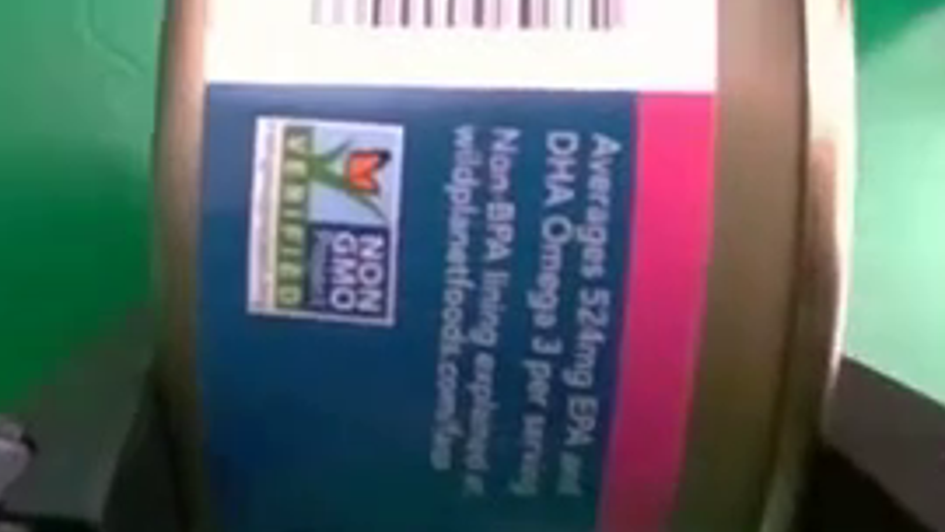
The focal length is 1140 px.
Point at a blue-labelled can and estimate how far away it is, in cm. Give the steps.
Location: (505, 162)
Edges: (155, 158), (846, 202)
Size in the image = √((846 - 155)² + (202 - 158)²) = 692 px
Actual size ≈ 4.3 cm
Depth = focal length × actual size / size in the image = 1140 × 4.3 / 692 = 7.1 cm
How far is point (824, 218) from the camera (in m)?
0.067
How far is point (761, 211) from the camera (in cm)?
6.7
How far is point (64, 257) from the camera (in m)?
0.135
